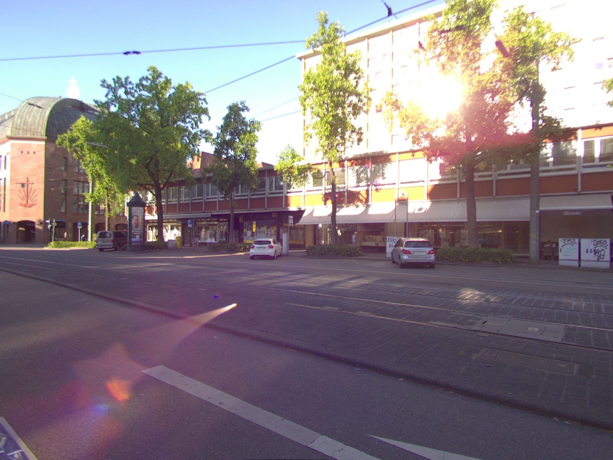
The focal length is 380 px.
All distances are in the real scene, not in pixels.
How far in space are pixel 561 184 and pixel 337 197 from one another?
15660 mm

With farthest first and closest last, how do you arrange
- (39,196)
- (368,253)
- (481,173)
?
(39,196)
(368,253)
(481,173)

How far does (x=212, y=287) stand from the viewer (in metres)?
9.58

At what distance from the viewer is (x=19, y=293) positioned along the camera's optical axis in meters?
8.82

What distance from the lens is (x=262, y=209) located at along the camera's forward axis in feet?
124

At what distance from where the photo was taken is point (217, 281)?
1107 centimetres

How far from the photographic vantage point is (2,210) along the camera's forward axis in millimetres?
58969

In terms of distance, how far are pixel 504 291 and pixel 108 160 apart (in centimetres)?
3817

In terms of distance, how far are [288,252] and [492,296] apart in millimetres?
22252

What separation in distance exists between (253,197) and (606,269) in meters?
28.2

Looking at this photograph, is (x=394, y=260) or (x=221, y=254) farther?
(x=221, y=254)

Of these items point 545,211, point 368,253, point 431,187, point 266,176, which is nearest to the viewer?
point 545,211

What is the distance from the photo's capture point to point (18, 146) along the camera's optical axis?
5723 cm

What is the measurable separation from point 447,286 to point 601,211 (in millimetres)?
16023

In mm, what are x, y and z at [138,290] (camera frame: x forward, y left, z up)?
(8873, 3981, -1391)

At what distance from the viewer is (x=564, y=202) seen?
22.5 metres

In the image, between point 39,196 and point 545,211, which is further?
point 39,196

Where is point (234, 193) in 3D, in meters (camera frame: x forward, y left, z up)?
(40.12, 7.64, 3.78)

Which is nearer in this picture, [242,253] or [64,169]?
[242,253]

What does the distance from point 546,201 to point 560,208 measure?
123cm

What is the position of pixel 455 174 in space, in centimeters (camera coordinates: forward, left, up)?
(2765, -1052, 380)

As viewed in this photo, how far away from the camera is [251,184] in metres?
33.5

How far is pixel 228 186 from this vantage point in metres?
34.4
